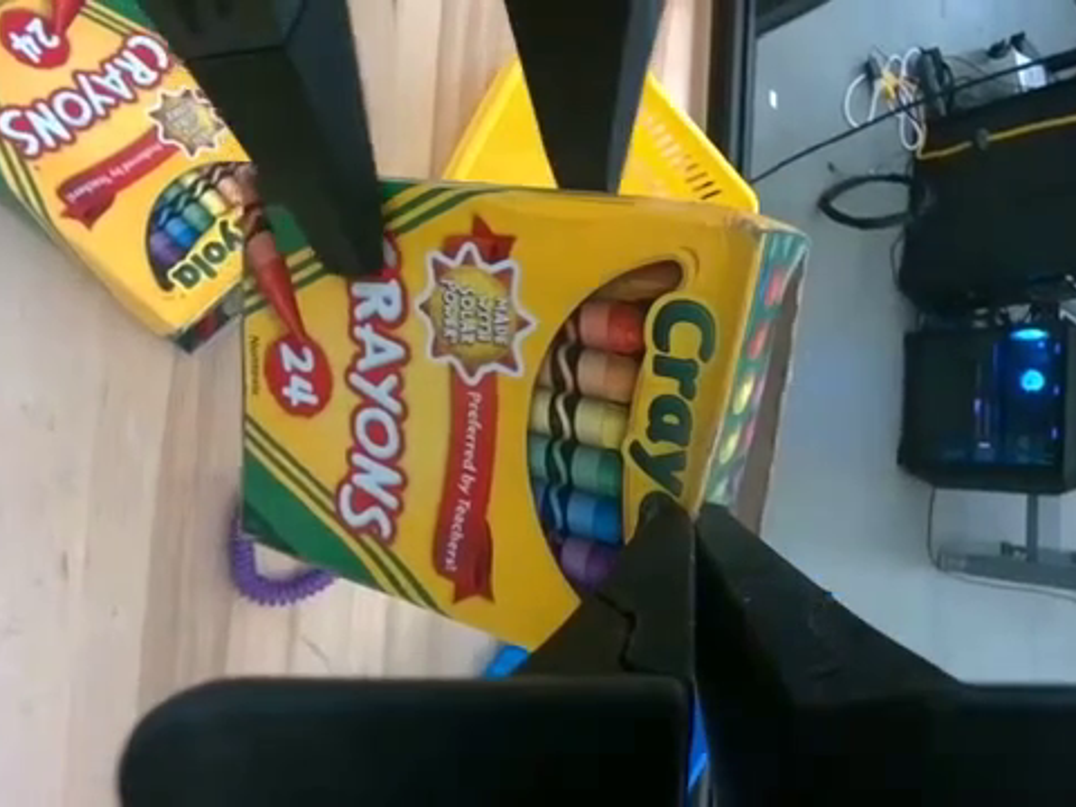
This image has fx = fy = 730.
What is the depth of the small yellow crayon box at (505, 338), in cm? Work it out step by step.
Real size ≈ 7.1 cm
Edges: (426, 603), (550, 191)
Size in pixels = √((550 − 426)² + (603 − 191)²) = 430 px
Depth = focal length × real size / size in pixels = 730 × 7.1 / 430 = 12.1 cm
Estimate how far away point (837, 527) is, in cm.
207.7
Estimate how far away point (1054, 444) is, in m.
2.085
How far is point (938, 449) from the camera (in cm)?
228.0
